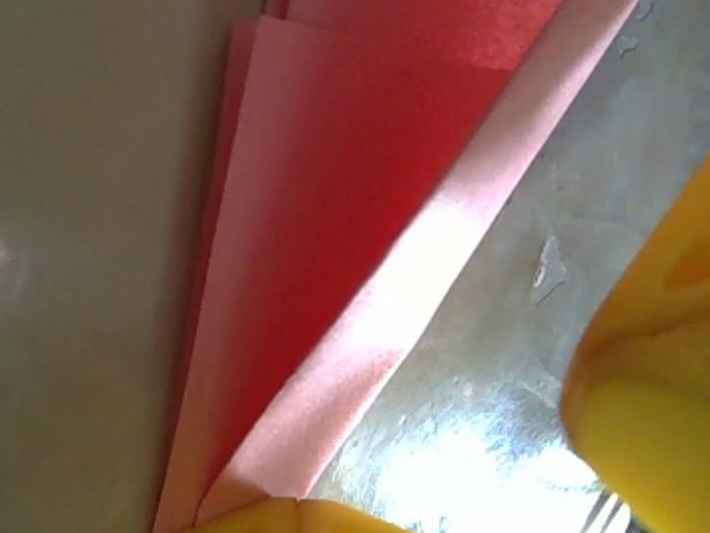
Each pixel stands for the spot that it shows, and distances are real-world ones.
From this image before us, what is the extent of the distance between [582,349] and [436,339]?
0.044 m

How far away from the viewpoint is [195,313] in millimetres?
74

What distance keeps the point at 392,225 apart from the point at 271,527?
0.034 metres

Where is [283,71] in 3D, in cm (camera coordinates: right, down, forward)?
(-0.7, -1.8, 7.3)

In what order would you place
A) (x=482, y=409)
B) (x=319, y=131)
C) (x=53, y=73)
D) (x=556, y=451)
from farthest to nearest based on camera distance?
1. (x=556, y=451)
2. (x=482, y=409)
3. (x=319, y=131)
4. (x=53, y=73)

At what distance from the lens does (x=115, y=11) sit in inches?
2.32

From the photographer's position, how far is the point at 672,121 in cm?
20.0

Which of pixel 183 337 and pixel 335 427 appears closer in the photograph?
pixel 183 337

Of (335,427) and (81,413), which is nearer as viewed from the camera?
(81,413)

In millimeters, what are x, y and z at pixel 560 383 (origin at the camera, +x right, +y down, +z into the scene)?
(45, 26, 179)

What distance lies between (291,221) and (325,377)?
0.021 metres

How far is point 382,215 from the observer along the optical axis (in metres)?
0.085

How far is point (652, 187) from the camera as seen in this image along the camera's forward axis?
0.656 ft

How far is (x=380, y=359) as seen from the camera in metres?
0.097

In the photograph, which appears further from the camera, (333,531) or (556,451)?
(556,451)

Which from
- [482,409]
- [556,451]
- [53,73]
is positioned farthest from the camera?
[556,451]

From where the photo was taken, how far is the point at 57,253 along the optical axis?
0.060m

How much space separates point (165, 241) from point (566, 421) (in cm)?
4.3

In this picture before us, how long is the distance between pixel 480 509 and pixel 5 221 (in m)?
0.125

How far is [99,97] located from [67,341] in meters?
0.020

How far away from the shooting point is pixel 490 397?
0.479 ft

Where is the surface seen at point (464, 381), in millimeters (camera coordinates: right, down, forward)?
(18, 19, 134)

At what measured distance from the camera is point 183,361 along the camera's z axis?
2.98 inches
